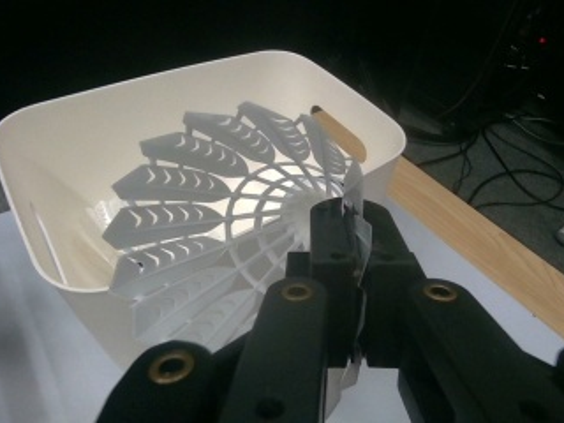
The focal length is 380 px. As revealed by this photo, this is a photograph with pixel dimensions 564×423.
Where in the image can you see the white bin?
(32,212)

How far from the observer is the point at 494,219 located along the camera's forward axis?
1.32 m

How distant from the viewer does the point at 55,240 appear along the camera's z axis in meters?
0.29

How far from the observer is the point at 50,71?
1085mm

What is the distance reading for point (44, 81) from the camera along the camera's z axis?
1096 mm

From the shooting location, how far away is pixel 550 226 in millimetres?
1305

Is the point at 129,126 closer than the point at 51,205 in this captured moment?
No

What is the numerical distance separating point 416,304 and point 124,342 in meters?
0.21

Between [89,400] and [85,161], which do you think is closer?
[89,400]

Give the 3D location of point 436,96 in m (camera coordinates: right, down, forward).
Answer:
(0.606, -0.453, 1.462)

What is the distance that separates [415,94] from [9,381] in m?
1.58

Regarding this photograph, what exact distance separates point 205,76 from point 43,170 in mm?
151

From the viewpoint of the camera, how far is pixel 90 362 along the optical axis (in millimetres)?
307

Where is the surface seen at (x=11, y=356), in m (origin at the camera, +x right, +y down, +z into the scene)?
(-0.209, 0.113, 0.308)

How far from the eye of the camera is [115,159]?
0.35 metres

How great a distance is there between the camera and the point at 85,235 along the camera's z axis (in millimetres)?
343

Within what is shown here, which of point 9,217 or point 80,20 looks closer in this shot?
point 9,217

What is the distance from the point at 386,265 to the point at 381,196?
0.773 ft
